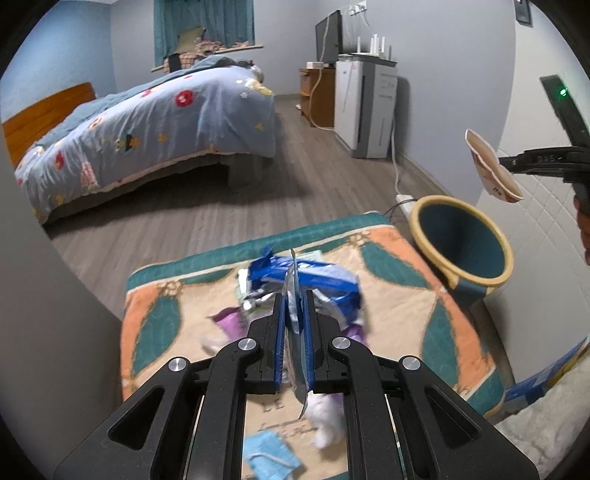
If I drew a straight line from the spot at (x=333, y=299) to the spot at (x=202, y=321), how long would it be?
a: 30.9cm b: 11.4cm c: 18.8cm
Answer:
c
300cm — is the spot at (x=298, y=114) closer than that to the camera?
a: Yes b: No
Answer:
a
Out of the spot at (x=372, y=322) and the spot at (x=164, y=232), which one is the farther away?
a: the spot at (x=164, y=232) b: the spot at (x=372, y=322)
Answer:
a
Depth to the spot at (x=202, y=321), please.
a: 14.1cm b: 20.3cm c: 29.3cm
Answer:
c
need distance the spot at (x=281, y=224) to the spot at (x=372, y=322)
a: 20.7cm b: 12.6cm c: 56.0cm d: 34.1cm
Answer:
c
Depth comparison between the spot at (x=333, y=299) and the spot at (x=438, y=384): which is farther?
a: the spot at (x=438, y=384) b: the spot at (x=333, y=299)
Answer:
b
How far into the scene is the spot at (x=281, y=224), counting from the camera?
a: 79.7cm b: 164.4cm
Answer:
a
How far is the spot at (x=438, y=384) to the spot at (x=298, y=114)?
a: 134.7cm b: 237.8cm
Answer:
b
